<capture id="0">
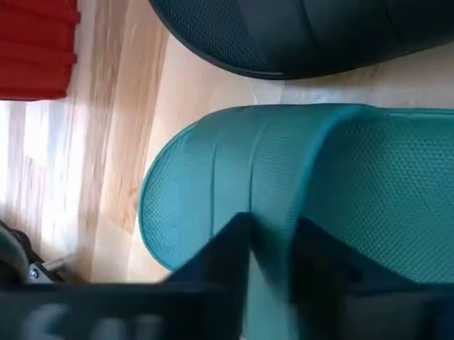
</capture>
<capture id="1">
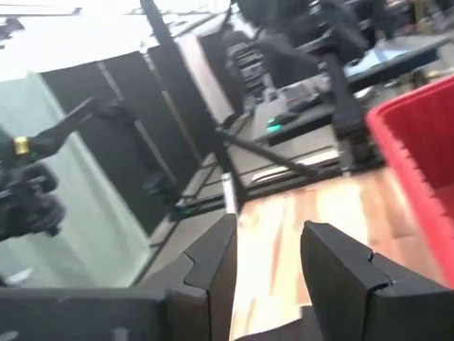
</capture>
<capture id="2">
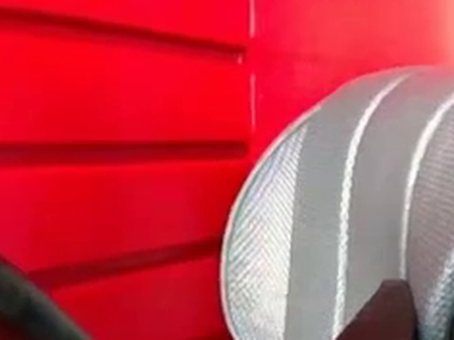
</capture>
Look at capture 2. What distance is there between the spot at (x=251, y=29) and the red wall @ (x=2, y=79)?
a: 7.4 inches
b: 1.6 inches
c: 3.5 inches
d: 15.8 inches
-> c: 3.5 inches
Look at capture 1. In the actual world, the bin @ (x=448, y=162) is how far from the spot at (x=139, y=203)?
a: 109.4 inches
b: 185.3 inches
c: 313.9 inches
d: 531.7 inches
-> a: 109.4 inches
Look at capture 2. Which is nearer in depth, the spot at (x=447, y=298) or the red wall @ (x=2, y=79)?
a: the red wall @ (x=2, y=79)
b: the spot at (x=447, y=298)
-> b: the spot at (x=447, y=298)
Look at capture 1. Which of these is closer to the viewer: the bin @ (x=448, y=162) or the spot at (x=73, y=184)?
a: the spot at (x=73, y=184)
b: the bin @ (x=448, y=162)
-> b: the bin @ (x=448, y=162)
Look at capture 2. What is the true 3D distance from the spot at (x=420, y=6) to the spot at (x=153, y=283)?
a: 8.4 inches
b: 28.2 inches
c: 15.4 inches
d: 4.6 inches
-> d: 4.6 inches
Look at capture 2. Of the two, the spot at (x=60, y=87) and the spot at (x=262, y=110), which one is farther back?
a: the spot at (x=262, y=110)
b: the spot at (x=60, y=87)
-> a: the spot at (x=262, y=110)
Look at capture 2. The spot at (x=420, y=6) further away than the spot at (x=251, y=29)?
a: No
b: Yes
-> a: No
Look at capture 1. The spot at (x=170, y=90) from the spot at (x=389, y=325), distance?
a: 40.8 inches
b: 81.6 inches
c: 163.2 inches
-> c: 163.2 inches
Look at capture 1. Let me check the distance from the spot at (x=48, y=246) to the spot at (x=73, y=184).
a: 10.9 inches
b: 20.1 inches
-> b: 20.1 inches
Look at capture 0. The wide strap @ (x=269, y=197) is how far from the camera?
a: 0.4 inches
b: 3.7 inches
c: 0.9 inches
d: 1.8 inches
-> b: 3.7 inches
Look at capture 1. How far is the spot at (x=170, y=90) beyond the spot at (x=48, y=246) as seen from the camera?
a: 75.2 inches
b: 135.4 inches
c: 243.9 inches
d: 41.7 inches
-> a: 75.2 inches
